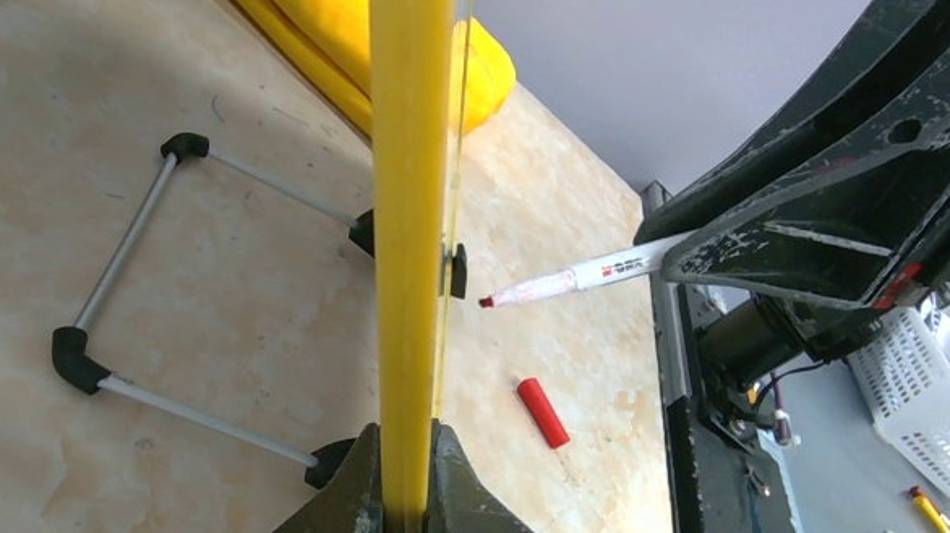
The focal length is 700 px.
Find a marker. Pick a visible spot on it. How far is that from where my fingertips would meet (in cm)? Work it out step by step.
Where the fingertips would meet: at (405, 442), depth ≈ 14.9 cm
Marker: at (620, 266), depth ≈ 23.5 cm
Forward = object depth - fingertip depth = 23.5 - 14.9 = 8.6 cm
Right of the fingertips ≈ 7.2 cm
Down from the fingertips ≈ -4.8 cm
Total distance = √(forward² + right² + down²) = √(8.6² + 7.2² + (-4.8)²) = 12.2 cm
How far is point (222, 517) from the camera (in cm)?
24.6
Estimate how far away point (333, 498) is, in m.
0.11
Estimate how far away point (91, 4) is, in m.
0.36
